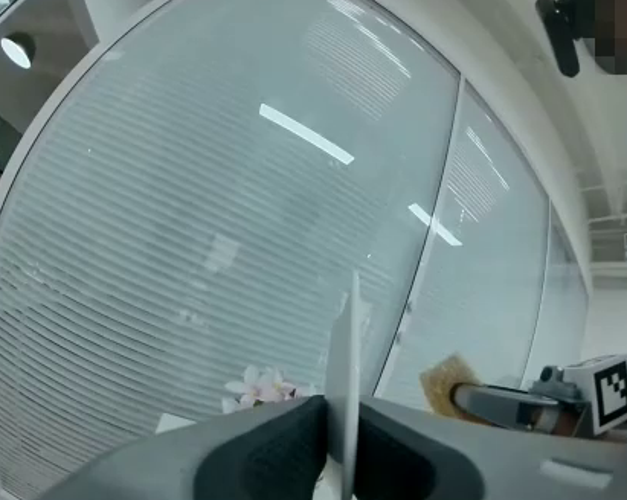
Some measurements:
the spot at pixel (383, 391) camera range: 21.8 in
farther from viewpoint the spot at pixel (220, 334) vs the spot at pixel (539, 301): The spot at pixel (539, 301)
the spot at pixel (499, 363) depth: 30.6 in
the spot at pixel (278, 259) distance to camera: 20.4 in
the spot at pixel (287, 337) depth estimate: 19.8 in
